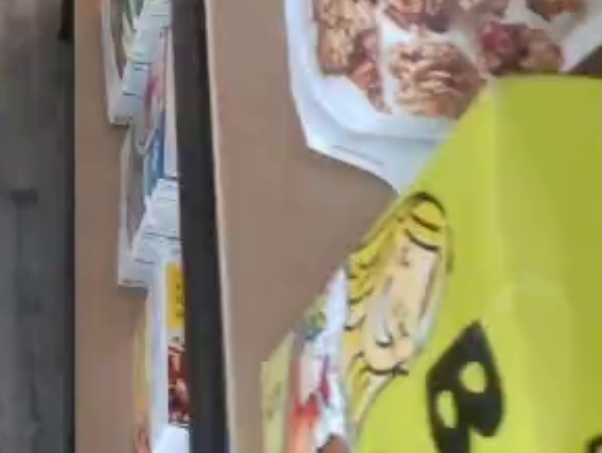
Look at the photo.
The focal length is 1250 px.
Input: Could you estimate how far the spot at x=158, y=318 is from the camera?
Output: 84.8 cm
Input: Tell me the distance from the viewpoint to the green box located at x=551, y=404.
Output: 18.5 cm
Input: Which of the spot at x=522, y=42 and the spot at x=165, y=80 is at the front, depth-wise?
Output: the spot at x=522, y=42
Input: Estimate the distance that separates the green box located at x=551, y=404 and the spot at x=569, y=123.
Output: 4.7 cm
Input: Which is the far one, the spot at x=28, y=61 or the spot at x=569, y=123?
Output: the spot at x=28, y=61
